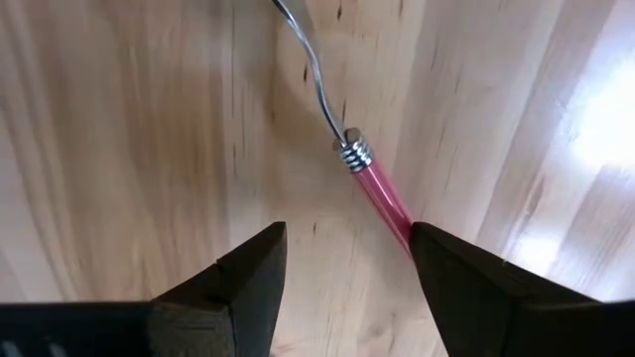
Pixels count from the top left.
<question>Depth to the fork at pixel (369, 178), please. A rough figure will do. Write numbers in words.</question>
<answer>eleven centimetres</answer>
<question>What's the distance from my viewpoint to the surface at (48, 243)? A rough figure will do. Write numbers in words.</question>
<answer>eleven centimetres</answer>
<question>The surface at (604, 124) further away than the surface at (213, 26)?</question>
<answer>yes</answer>
<question>camera-to-surface at (413, 288) minus camera-to-surface at (356, 109)? A rough figure will do. Write numbers in words.</question>
<answer>four centimetres</answer>
<question>From where this photo was taken, how far away is the surface at (404, 295)? A rough figure will do. Write numbers in words.</question>
<answer>fifteen centimetres</answer>
<question>Looking at this photo, what's the depth of the surface at (529, 205)? A rough figure will do. Write numbers in words.</question>
<answer>thirteen centimetres</answer>
